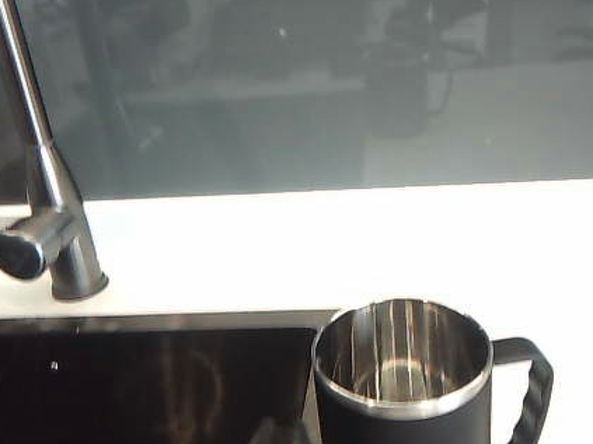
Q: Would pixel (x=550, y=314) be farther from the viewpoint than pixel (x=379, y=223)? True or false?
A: false
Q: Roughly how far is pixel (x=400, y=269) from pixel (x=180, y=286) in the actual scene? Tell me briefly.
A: I'd say 20.0 centimeters.
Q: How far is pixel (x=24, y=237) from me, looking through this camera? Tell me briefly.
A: Roughly 51.2 centimeters from the viewpoint.
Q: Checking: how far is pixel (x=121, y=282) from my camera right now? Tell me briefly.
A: Roughly 61.2 centimeters from the viewpoint.
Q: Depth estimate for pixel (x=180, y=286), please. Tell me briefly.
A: Maybe 59.1 centimeters.
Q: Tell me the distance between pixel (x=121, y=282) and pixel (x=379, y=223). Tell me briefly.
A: It comes to 24.7 centimeters.
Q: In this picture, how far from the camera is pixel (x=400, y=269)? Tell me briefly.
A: Around 57.3 centimeters.
